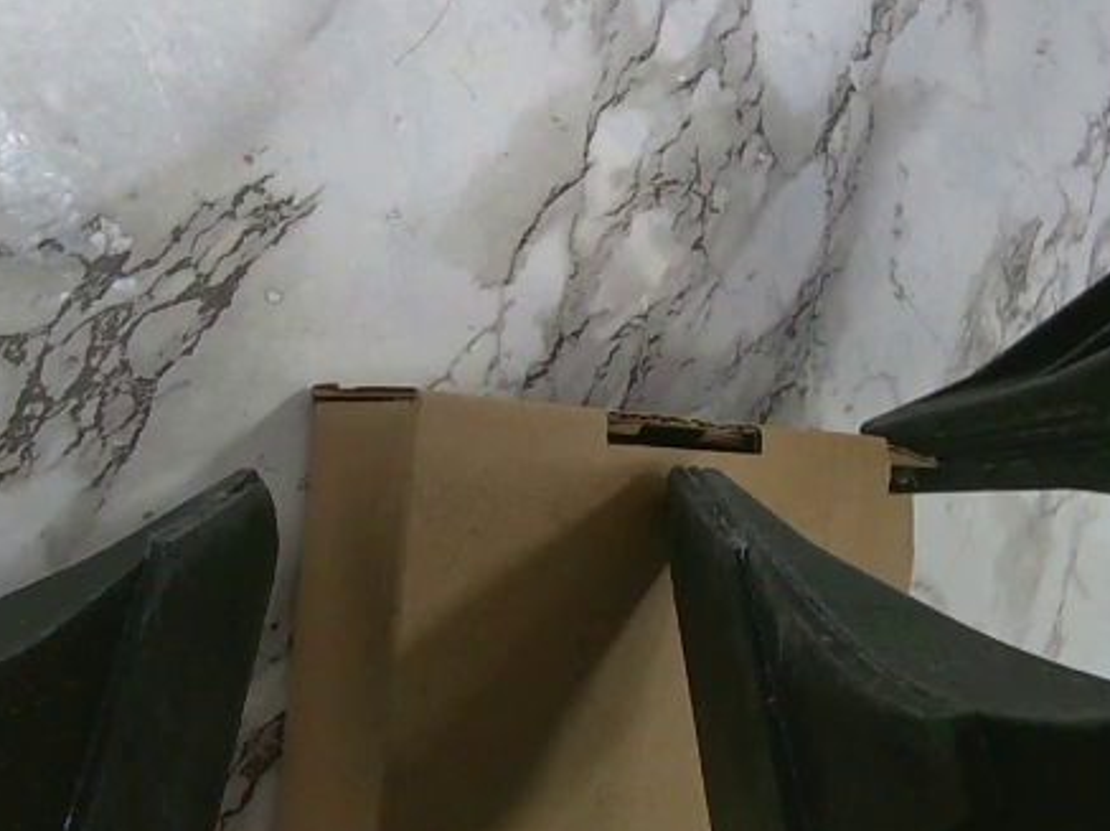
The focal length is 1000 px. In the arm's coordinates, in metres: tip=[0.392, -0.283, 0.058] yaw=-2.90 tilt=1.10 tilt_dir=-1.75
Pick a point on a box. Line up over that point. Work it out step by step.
Box: at (494, 799)
Going straight down, the gripper lands at: (469, 492)
Offset right in the picture ≈ -0.004 m
Offset up in the picture ≈ -0.041 m
Picture right, in the arm's axes = (cos(yaw), sin(yaw)) = (cos(-2.90), sin(-2.90)) = (-0.971, -0.239)
Picture up, in the arm's axes = (-sin(yaw), cos(yaw)) = (0.239, -0.971)
Move = offset right × picture right + offset up × picture up = -0.004 × (-0.971, -0.239) + (-0.041) × (0.239, -0.971) = (-0.006, 0.041) m
New position = tip + move = (0.392, -0.283) + (-0.006, 0.041) = (0.386, -0.242) m
Length of the move = √((-0.006)² + 0.041²) = 0.041 m
Lined up to begin with (within 0.02 m)? 0.041 ≥ 0.02, so no
